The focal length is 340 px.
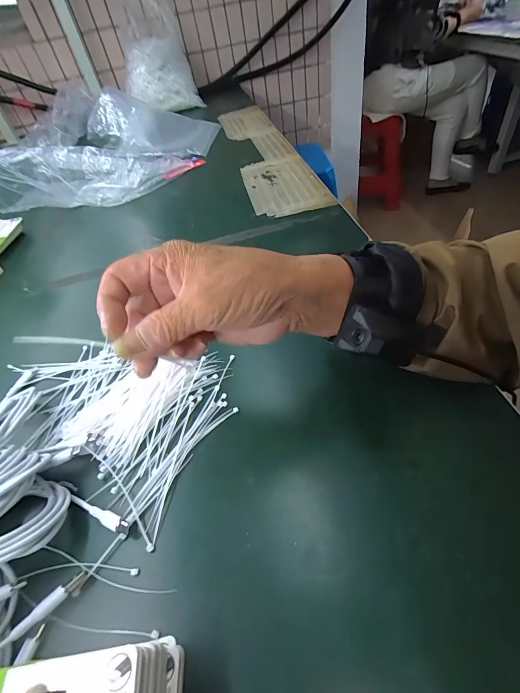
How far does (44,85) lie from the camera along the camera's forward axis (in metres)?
1.03

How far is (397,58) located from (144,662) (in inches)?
73.16

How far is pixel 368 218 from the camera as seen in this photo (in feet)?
6.17

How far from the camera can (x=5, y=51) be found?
3.137 ft

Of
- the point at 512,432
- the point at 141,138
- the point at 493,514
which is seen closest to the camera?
the point at 493,514

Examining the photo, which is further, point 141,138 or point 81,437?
point 141,138

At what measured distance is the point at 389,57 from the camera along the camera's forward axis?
1421 mm

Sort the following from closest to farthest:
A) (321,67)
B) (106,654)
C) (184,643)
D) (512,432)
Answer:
(106,654) < (184,643) < (512,432) < (321,67)

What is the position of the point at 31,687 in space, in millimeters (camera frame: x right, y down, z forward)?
(-112, 167, 179)

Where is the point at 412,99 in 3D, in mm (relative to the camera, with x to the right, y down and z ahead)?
(650, -1061, 1418)

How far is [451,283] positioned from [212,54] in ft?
4.20

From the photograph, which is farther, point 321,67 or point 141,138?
point 321,67

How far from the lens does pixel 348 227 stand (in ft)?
1.59

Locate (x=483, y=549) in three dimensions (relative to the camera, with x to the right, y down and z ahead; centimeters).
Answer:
(15.0, 13.6, 23.4)

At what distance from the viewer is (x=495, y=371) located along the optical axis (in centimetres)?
28.6

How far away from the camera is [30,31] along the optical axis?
0.95 m

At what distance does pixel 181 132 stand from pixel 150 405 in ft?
2.48

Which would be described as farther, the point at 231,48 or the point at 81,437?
the point at 231,48

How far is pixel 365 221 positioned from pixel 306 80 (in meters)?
0.86

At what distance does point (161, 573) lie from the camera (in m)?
0.25

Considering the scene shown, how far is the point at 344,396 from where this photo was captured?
0.33 metres

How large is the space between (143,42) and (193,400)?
111.5 cm

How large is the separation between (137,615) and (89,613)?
1.33 inches
